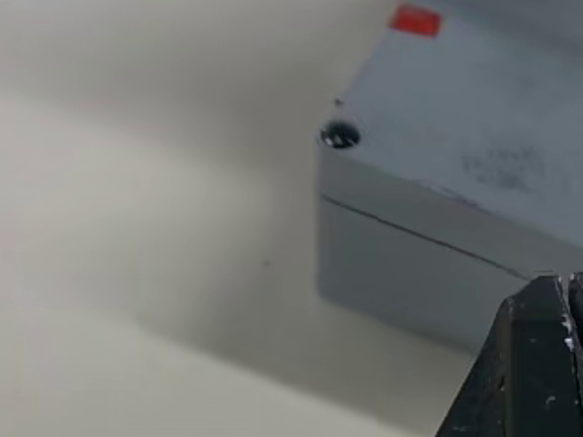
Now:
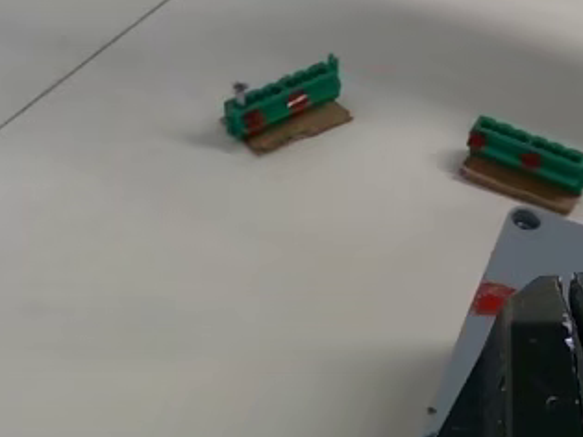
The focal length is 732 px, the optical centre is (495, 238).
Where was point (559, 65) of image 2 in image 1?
out of view
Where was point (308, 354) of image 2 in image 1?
[239, 96]
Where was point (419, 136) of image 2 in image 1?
out of view
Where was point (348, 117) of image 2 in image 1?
out of view
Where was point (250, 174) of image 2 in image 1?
out of view
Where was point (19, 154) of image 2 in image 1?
out of view
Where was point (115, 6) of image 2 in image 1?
out of view
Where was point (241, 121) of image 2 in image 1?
out of view
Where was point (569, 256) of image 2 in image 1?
out of view
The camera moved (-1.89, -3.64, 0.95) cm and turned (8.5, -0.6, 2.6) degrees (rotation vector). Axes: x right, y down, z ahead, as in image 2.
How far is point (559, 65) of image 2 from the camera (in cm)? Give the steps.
Same point in image 1: out of view, so can't triangulate
Estimated depth ≈ 31.5 cm
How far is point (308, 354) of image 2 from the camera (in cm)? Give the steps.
Same point in image 1: (239, 96)
Lens distortion: small
Corrected for the turn = (239, 96) rotated by (-8.5, 0.6, -2.6) degrees = (248, 218)
Shift in y = 218 - 354 = -136 px
Pixels from centre = 218 - 238 = -20 px
Depth = (focal length · move down - pixels from centre · move ahead) / shift = (732 · (-3.64) - (-20) · 0.95) / (-136) = (-2664.48 - (-19)) / (-136) = -2645.48 / (-136) = 19.5 cm
